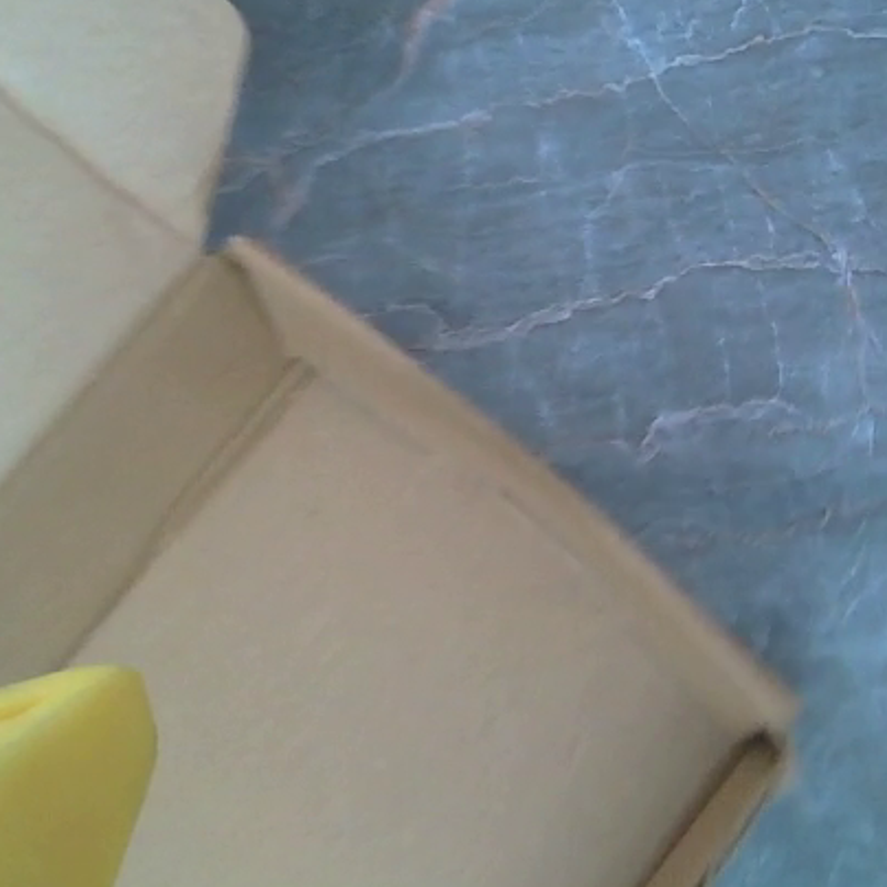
Ignoring left-right and up-down, how far ahead of the fingers along the tool axis is the tray at (396, 677)? I need it in metres.
0.094
What's the horizontal offset of the tray at (396, 677) from the tool tip in this view? I need it in metres. Count left as positive.
+0.041
